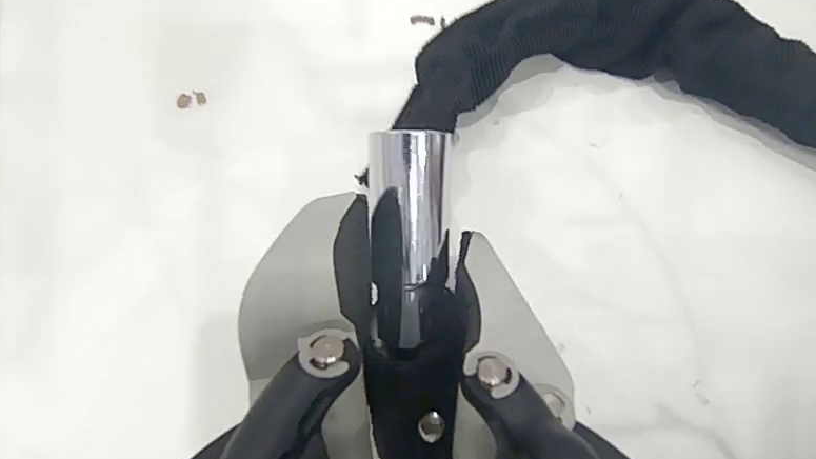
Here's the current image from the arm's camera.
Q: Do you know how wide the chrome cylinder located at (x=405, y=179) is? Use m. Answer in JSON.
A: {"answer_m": 0.020}
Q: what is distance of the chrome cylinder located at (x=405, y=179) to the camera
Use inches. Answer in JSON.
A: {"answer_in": 4.6}
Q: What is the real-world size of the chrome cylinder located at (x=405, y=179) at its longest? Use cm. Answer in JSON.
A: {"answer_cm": 5.0}
